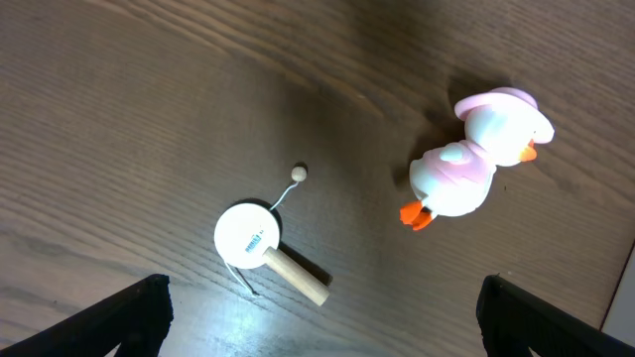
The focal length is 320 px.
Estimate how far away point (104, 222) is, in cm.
25.3
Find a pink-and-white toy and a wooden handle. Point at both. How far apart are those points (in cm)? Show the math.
Pink-and-white toy: at (508, 125), depth ≈ 21.7 cm
Wooden handle: at (281, 263), depth ≈ 24.7 cm
Offset across the image ≈ 18.7 cm
Depth offset = 24.7 − 21.7 = 3.0 cm
Total distance = √(offset across the image² + depth offset²) = √(18.7² + 3.0²) = 18.9 cm
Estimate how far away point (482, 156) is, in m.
0.223
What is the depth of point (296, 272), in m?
0.247
